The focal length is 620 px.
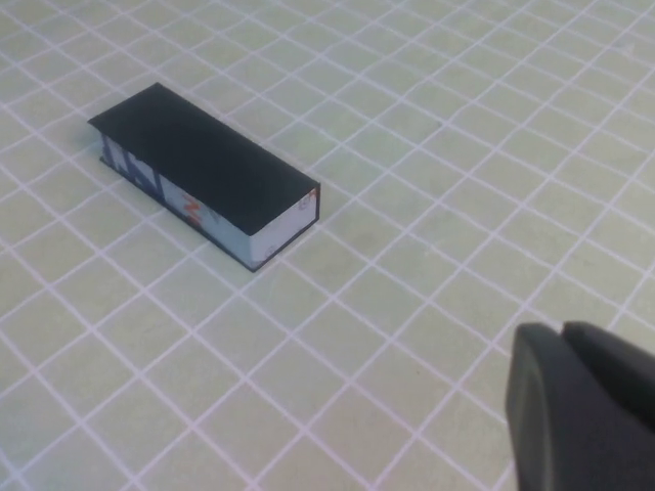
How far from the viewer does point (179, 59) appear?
0.603m

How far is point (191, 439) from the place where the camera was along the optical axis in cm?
35.3

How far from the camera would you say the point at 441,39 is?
0.645 m

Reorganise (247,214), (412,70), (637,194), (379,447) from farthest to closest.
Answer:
(412,70)
(637,194)
(247,214)
(379,447)

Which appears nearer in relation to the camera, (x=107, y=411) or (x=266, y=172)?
(x=107, y=411)

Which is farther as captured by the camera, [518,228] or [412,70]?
[412,70]

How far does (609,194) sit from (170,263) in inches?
13.51

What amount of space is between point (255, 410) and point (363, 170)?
229 mm

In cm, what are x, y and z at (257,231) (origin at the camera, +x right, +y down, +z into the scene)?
(-4.5, -1.8, 41.0)

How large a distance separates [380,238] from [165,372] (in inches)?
7.10

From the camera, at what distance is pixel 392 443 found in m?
0.354

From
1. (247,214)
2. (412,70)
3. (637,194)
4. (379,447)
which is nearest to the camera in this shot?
(379,447)

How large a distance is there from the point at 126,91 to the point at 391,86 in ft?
0.798

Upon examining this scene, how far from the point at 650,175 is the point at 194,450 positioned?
0.414 meters

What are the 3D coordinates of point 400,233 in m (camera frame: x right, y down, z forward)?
(0.056, -0.019, 0.463)

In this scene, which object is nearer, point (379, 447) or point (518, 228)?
point (379, 447)

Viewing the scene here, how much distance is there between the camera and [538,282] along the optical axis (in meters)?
0.436

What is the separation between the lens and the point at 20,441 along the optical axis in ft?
1.151

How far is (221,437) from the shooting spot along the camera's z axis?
35.4 centimetres

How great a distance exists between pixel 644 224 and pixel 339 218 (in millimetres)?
231

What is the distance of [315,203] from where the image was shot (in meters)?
0.452

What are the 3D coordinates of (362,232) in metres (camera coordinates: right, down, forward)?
(0.028, -0.019, 0.463)

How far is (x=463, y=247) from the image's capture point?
0.456m
